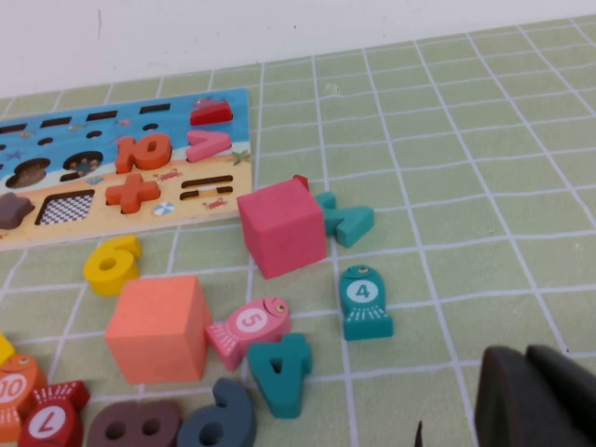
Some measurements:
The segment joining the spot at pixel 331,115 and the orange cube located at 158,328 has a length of 251 mm.
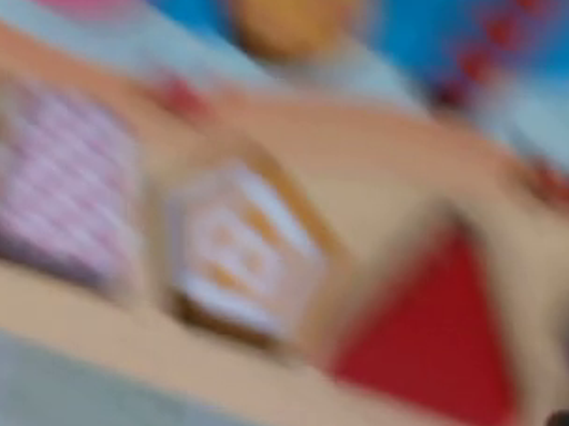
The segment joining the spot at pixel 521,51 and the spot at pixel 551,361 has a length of 59 mm.
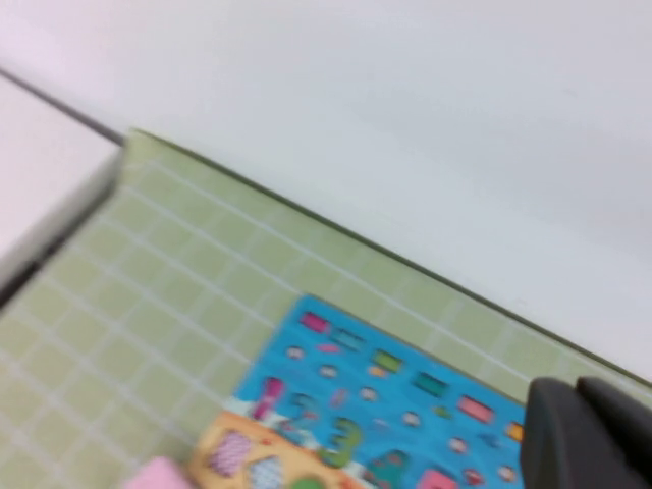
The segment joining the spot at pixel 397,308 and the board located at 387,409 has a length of 86 mm.
